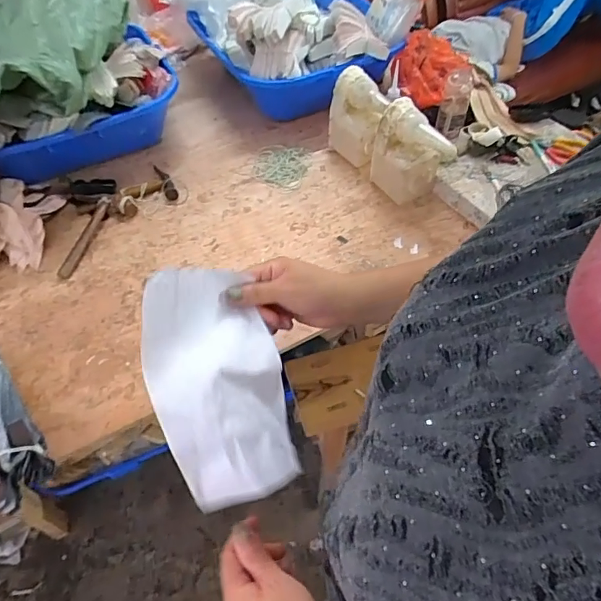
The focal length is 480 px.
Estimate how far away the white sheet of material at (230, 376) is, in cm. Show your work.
Opposite edges: (182, 268), (248, 502)
Physical size ≈ 21.1 cm
Size in the image = √((248 − 182)² + (502 − 268)²) = 243 px
Distance = focal length × physical size ÷ size in the image = 480 × 21.1 ÷ 243 = 41.7 cm
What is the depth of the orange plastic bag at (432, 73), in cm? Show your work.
Opposite edges: (448, 41), (402, 95)
Physical size ≈ 19.5 cm
Size in the image = √((448 − 402)² + (95 − 41)²) = 71 px
Distance = focal length × physical size ÷ size in the image = 480 × 19.5 ÷ 71 = 131.8 cm
